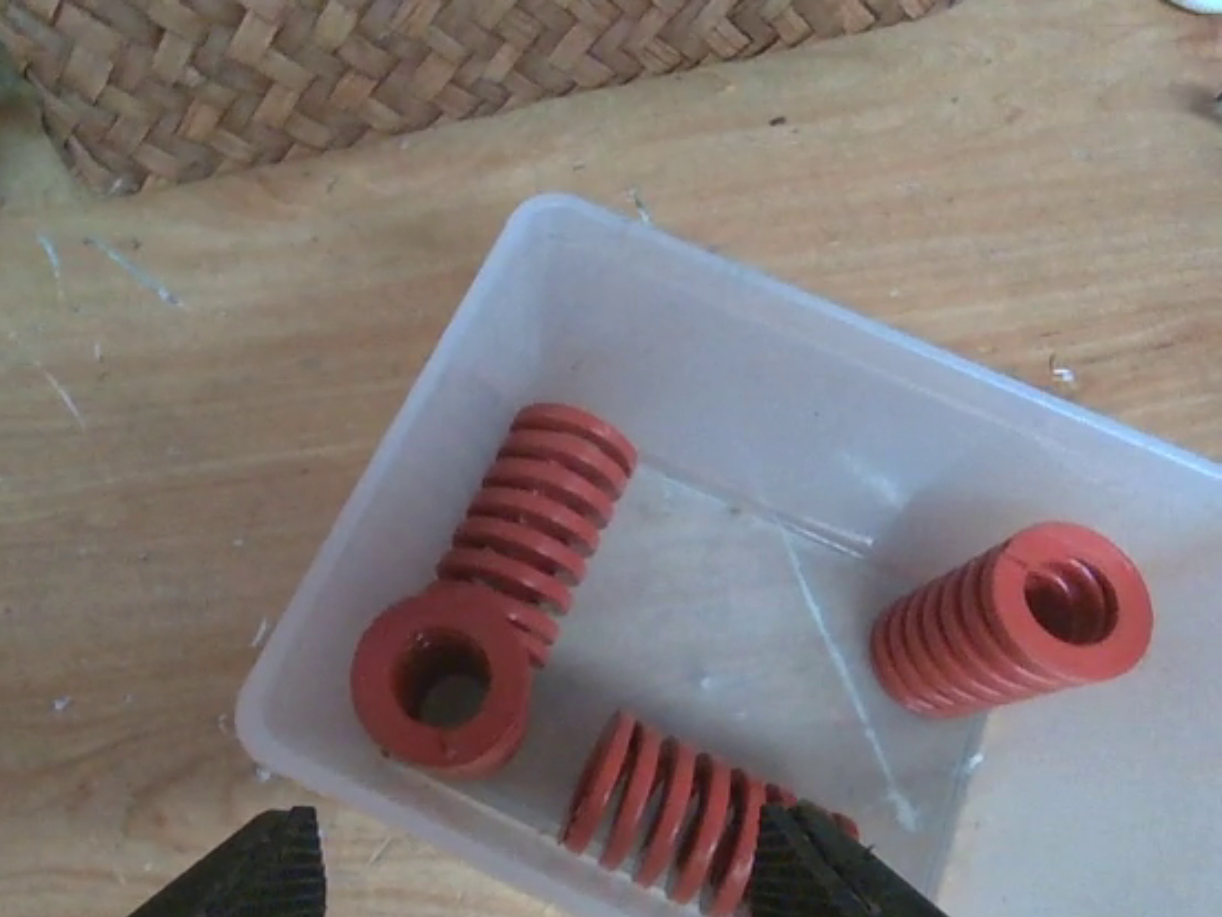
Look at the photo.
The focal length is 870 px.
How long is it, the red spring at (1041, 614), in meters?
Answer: 0.056 m
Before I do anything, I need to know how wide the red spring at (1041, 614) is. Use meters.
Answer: 0.028 m
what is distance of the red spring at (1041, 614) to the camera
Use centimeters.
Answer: 16.4 cm
